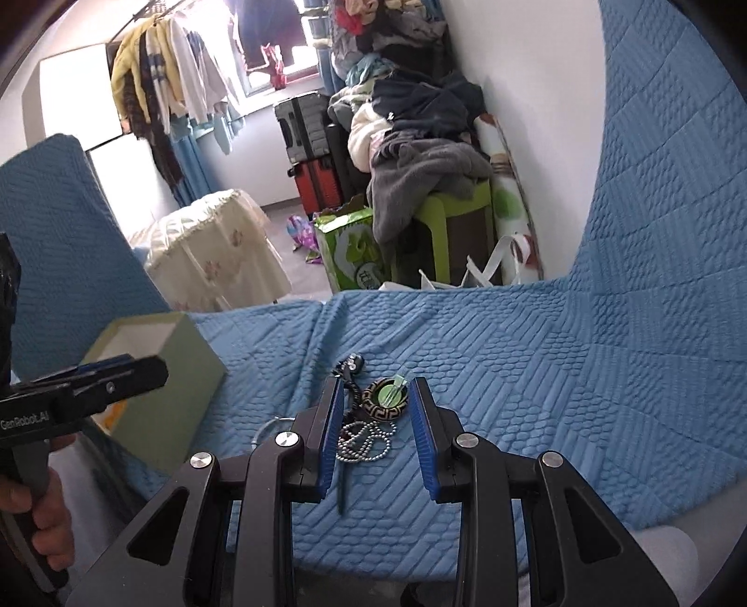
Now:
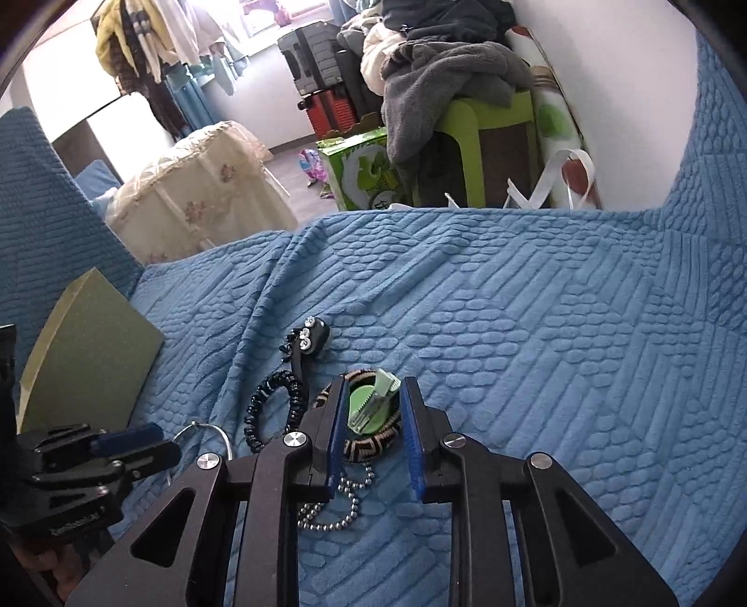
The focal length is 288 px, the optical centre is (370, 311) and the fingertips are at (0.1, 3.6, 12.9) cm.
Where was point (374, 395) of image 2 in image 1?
[394, 387]
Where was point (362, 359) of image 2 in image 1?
[382, 375]
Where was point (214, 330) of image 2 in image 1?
[279, 363]
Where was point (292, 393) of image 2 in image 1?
[352, 390]
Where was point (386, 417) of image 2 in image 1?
[401, 397]
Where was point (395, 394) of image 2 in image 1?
[404, 386]
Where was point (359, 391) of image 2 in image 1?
[384, 388]
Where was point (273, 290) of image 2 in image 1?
[323, 339]
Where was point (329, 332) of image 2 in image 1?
[364, 361]
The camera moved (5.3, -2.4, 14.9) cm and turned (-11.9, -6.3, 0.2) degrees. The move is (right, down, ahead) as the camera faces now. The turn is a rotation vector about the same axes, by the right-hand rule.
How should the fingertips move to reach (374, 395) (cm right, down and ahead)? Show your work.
Match in image 1: (394, 387)
Lens distortion: small
Corrected for the turn = (394, 387) rotated by (11.9, 6.3, -0.2) degrees = (425, 326)
Shift in y = 326 - 395 = -69 px
Pixels from centre = 326 - 311 = 15 px
Depth = (focal length × move down - pixels from centre × move ahead) / shift = (288 × (-2.4) - 15 × 14.9) / (-69) = (-691.2 - 223.5) / (-69) = -914.7 / (-69) = 13.3 cm
Right of the camera = (x - centre x) × depth / focal length = (374 - 370) × 13.3 / 288 = 0.2 cm
Down from the camera = (y - centre y) × depth / focal length = (395 - 311) × 13.3 / 288 = 3.9 cm
Offset = (right, down, depth) - fingertips = (0.2, 3.9, 13.3) - (0.1, 3.6, 12.9) = (0.1, 0.3, 0.4) cm
If I closed now, would that point be between the fingertips? yes
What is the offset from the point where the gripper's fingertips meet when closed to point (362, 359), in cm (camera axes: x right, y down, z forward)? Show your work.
Match in image 1: (382, 375)
Lens distortion: small
Corrected for the turn = (382, 375) rotated by (11.9, 6.3, -0.2) degrees = (414, 314)
Shift in x = 414 - 362 = 52 px
Pixels from centre = 414 - 370 = 44 px
Depth = (focal length × move right - pixels from centre × move ahead) / shift = (288 × 5.3 - 44 × 14.9) / 52 = (1526.4 - 655.6) / 52 = 870.8 / 52 = 16.7 cm
Right of the camera = (x - centre x) × depth / focal length = (362 - 370) × 16.7 / 288 = -0.5 cm
Down from the camera = (y - centre y) × depth / focal length = (359 - 311) × 16.7 / 288 = 2.8 cm
Offset = (right, down, depth) - fingertips = (-0.5, 2.8, 16.7) - (0.1, 3.6, 12.9) = (-0.6, -0.8, 3.8) cm
If I closed now, would that point be between the fingertips? no
